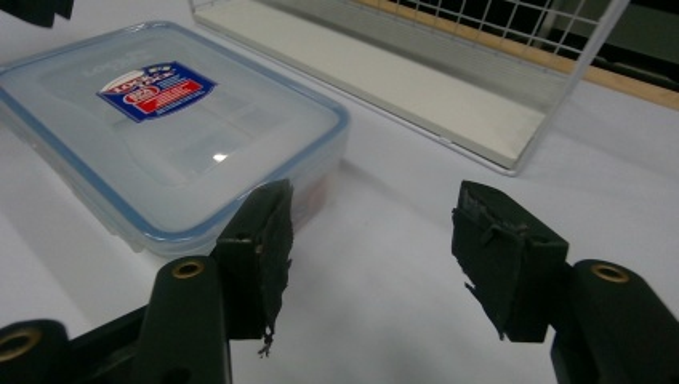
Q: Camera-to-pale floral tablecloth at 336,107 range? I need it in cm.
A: I can't see the pale floral tablecloth here.
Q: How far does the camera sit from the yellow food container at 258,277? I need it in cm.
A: I don't see any yellow food container in this image.
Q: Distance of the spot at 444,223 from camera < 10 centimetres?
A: no
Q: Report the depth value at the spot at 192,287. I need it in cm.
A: About 6.3 centimetres from the camera.
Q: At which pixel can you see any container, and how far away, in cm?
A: 160,120, 17.8 centimetres
